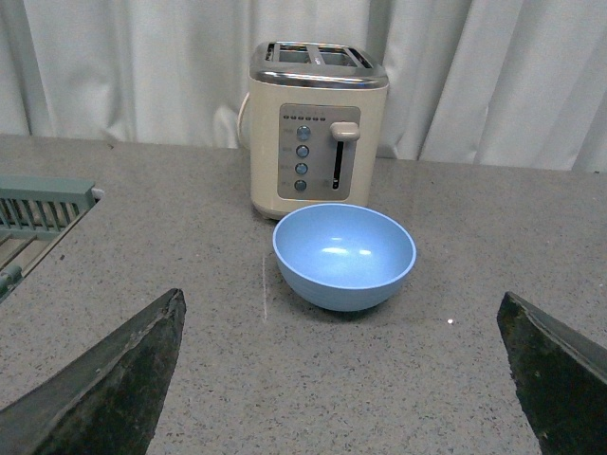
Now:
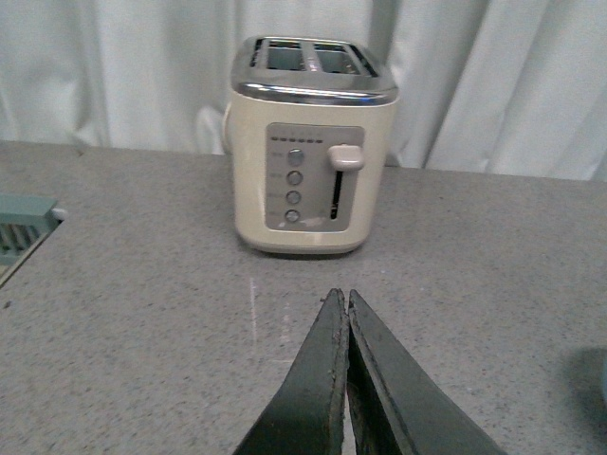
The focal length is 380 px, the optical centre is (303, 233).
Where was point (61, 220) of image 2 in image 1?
[98, 199]
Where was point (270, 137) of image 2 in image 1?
[282, 116]
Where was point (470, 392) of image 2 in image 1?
[451, 323]
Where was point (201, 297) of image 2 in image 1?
[223, 253]
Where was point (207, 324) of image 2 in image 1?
[229, 273]
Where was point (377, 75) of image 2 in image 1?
[370, 67]
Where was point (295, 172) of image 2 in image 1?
[303, 146]
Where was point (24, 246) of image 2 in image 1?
[65, 224]
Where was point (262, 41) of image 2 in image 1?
[274, 45]
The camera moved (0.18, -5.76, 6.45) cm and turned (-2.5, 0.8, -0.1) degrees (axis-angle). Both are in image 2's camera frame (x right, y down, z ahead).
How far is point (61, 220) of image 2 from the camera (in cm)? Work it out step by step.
Same point in image 1: (98, 199)
Lens distortion: small
With the camera's turn undone = (98, 199) rotated by (2.5, -0.8, 0.1) degrees = (90, 182)
Shift in y = 182 − 220 = -38 px
Pixels from centre = 182 − 233 = -51 px
Depth = (focal length × move down − pixels from centre × move ahead) ÷ shift = (380 × (-5.76) − (-51) × 6.45) ÷ (-38) = (-2188.8 − (-328.95)) ÷ (-38) = -1859.85 ÷ (-38) = 48.9 cm
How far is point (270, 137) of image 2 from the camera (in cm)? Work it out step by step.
Same point in image 1: (282, 116)
Lens distortion: small
With the camera's turn undone = (282, 116) rotated by (2.5, -0.8, 0.1) degrees = (277, 97)
Shift in y = 97 − 137 = -40 px
Pixels from centre = 97 − 233 = -136 px
Depth = (focal length × move down − pixels from centre × move ahead) ÷ shift = (380 × (-5.76) − (-136) × 6.45) ÷ (-40) = (-2188.8 − (-877.2)) ÷ (-40) = -1311.6 ÷ (-40) = 32.8 cm
